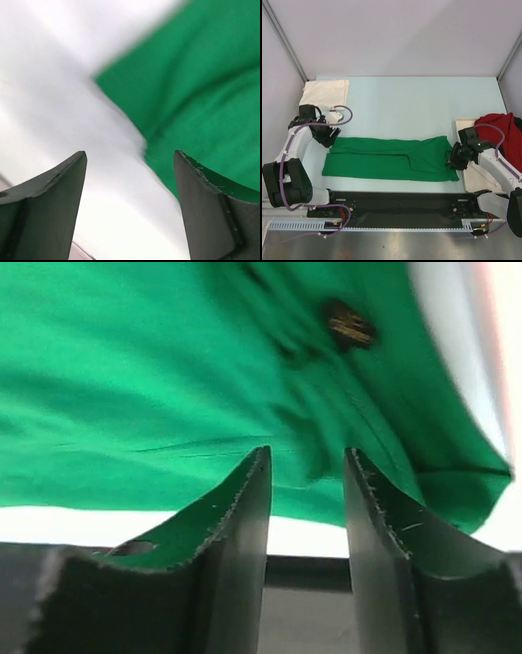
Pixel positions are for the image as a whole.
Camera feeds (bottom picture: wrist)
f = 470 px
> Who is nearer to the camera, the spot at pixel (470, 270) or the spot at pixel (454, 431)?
spot at pixel (470, 270)
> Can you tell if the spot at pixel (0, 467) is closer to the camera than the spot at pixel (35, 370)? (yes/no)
no
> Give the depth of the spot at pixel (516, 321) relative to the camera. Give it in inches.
4.7
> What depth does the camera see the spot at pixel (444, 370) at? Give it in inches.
5.7
